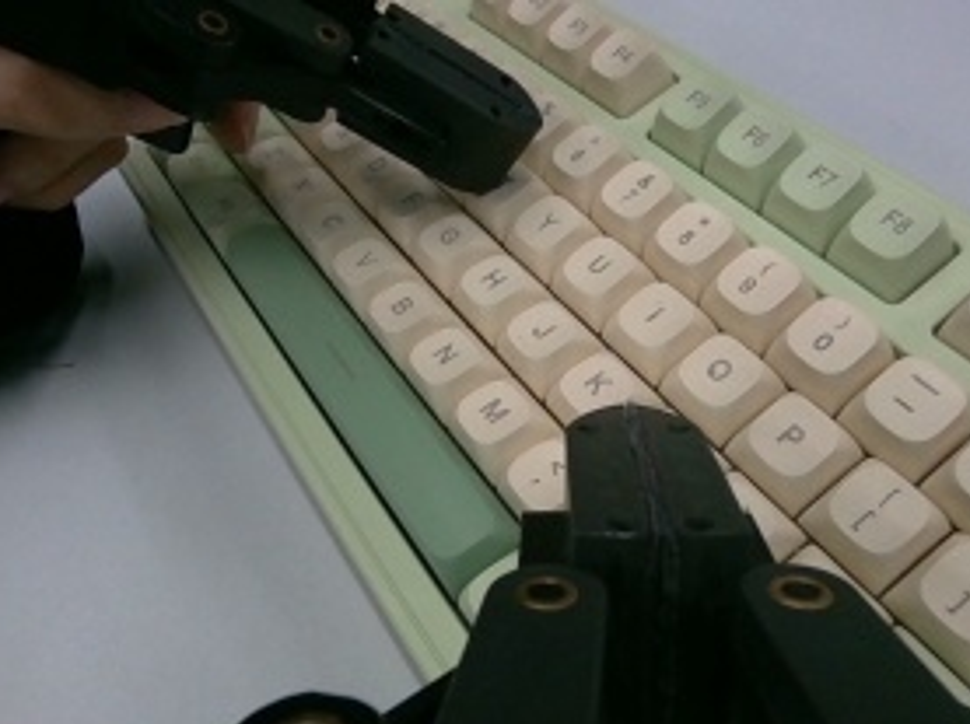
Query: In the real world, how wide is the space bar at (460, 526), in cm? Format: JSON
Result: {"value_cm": 1.7}
